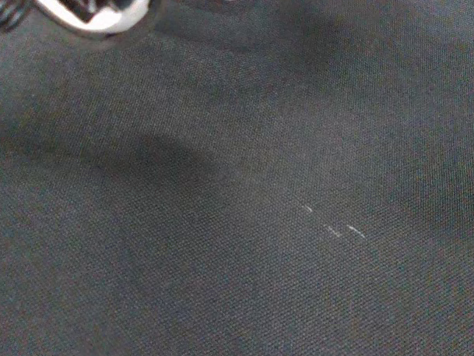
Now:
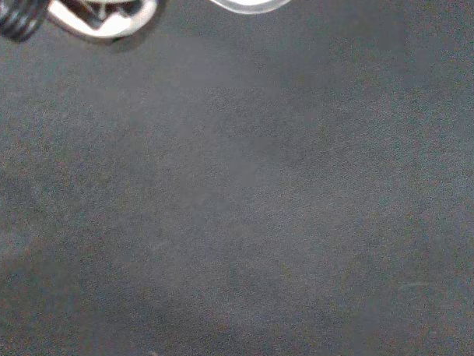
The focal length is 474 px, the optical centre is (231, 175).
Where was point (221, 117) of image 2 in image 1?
out of view
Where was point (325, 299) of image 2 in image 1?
out of view
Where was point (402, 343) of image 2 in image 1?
out of view
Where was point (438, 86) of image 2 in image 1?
out of view
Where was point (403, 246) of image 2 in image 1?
out of view
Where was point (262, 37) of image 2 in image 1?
out of view
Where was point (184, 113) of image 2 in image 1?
out of view
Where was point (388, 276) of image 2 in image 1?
out of view
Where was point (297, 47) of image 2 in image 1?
out of view
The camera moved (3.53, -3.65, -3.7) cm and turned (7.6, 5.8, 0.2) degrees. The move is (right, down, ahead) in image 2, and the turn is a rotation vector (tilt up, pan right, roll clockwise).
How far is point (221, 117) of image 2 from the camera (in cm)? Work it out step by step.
In image 1: out of view, so can't triangulate
Depth by eye ≈ 24.0 cm
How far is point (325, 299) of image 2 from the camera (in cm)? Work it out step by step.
In image 1: out of view, so can't triangulate
Depth by eye ≈ 19.8 cm
